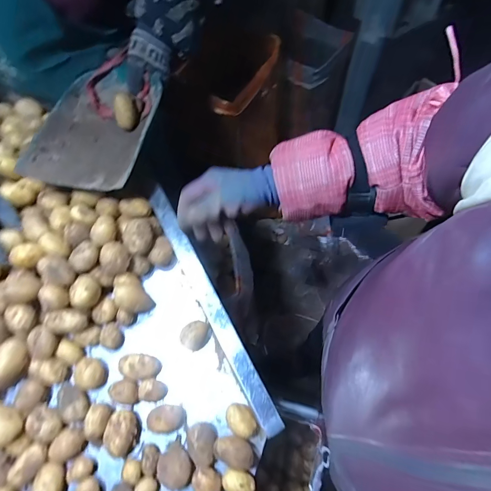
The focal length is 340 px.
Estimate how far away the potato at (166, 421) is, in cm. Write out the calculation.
Edge pixels: (146, 419), (185, 419)
Actual size ≈ 5.2 cm
Apparent size = 185 − 146 = 39 px
Distance from the camera = focal length × actual size ÷ apparent size = 340 × 5.2 ÷ 39 = 45.3 cm
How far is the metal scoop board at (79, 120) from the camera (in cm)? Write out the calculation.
Edge pixels: (123, 50), (35, 179)
Actual size ≈ 25.1 cm
Apparent size = √((123 − 35)² + (179 − 50)²) = 156 px
Distance from the camera = focal length × actual size ÷ apparent size = 340 × 25.1 ÷ 156 = 54.7 cm
